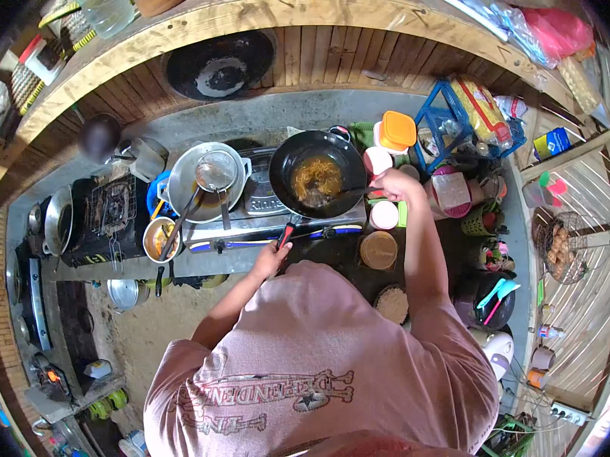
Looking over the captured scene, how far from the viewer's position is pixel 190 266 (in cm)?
90.7

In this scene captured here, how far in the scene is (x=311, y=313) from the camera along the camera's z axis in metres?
0.35

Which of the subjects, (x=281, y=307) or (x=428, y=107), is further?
(x=428, y=107)

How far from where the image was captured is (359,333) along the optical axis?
0.29 m

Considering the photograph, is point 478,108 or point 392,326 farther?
point 478,108

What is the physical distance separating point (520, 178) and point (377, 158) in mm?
710

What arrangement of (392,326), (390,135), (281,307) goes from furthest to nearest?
(390,135)
(281,307)
(392,326)

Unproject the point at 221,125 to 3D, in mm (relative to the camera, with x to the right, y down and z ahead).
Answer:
(-351, -438, 880)

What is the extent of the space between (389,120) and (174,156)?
1.01 metres

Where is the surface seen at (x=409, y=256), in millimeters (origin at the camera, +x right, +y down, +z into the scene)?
(232, 61, 481)

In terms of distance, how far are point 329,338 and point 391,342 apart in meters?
0.09

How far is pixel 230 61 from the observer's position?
450 millimetres

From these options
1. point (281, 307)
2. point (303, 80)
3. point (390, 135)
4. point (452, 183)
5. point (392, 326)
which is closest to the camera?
point (392, 326)

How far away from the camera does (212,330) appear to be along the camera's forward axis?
472 mm

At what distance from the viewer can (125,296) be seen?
1312mm

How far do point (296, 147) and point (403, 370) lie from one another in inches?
27.60

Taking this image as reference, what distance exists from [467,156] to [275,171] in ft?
3.04

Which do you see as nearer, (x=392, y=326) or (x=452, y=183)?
(x=392, y=326)

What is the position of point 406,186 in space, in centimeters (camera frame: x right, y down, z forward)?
(23.3, -9.7, 49.8)

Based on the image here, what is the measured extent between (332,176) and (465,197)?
0.56 metres

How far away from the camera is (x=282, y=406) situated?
7.33 inches

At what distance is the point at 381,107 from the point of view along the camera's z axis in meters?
0.86

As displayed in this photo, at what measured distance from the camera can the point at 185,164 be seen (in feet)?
2.56
